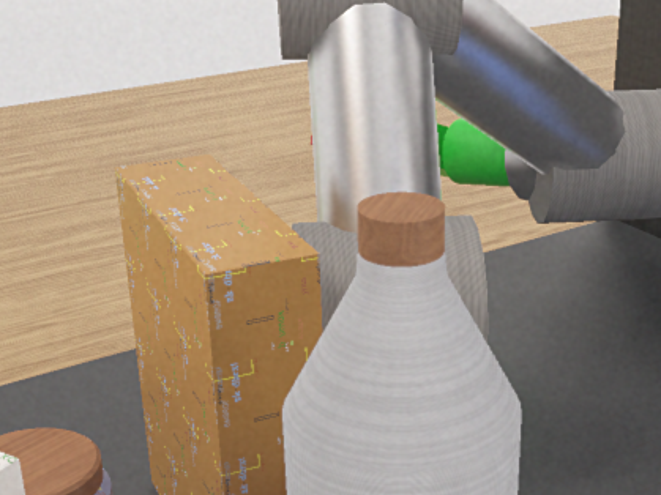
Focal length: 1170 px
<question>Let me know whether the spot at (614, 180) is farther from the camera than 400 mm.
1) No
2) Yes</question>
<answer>2)</answer>
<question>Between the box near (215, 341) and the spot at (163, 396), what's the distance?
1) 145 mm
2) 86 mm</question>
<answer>1)</answer>
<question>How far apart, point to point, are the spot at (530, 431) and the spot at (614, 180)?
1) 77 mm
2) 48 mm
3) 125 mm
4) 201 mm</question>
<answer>4)</answer>
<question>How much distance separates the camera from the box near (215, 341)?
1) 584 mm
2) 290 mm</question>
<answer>1)</answer>
